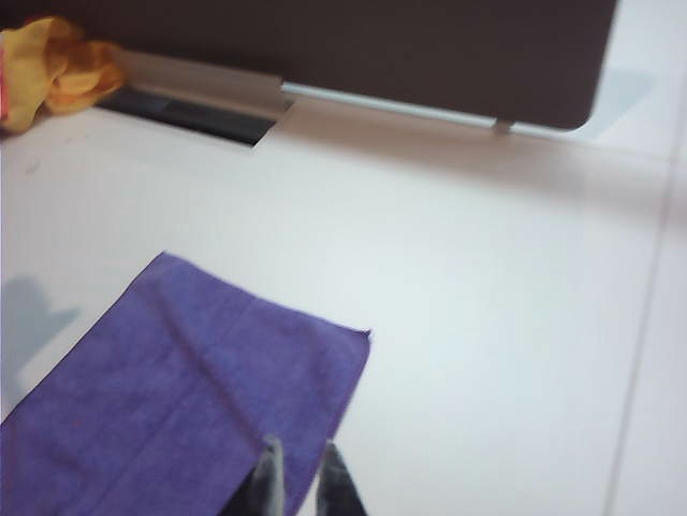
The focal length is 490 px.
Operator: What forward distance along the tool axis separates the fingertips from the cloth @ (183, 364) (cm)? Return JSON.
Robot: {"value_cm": 29.3}
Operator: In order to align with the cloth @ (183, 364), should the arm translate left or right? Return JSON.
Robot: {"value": "left"}
